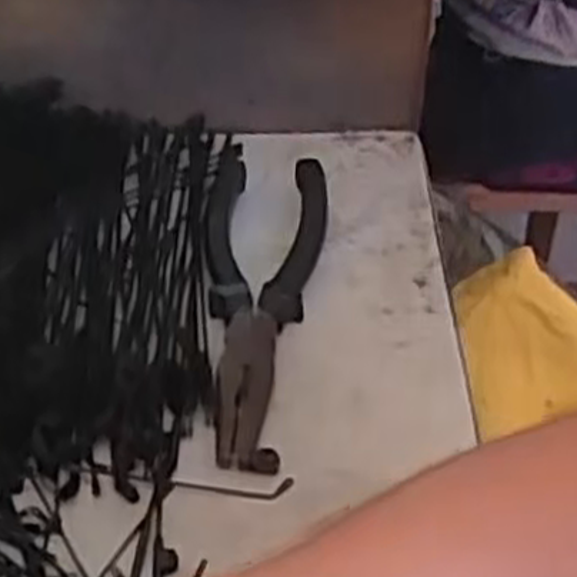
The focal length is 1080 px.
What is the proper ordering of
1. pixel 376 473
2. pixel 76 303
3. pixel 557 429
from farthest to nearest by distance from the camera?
pixel 76 303, pixel 376 473, pixel 557 429

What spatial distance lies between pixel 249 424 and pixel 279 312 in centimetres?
5.9

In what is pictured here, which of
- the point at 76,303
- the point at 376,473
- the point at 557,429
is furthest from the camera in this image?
the point at 76,303

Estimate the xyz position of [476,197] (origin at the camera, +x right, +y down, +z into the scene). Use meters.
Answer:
(0.182, -0.088, 1.055)

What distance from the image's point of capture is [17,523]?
0.398 metres

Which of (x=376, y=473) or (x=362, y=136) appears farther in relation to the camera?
(x=362, y=136)

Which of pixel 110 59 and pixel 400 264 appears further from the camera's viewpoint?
pixel 110 59

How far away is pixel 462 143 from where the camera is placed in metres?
0.995

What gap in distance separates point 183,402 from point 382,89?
233 millimetres

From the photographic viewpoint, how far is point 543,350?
73.5 centimetres

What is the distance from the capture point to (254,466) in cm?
41.8

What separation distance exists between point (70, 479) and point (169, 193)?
171 mm

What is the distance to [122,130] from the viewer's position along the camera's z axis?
0.585 metres

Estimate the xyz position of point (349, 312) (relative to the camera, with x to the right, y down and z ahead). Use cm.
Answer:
(2.7, 1.0, 48.5)

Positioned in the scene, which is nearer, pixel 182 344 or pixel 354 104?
pixel 182 344

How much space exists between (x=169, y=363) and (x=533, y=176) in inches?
26.21

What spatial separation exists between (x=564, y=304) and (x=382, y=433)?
1.150ft

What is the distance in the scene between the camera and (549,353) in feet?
2.415

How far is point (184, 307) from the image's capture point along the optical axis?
1.519 ft

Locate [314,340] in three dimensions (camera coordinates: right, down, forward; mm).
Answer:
(11, 22, 468)

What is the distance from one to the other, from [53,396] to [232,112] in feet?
0.750

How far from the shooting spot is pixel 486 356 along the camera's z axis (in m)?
0.718

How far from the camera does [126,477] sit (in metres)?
0.408
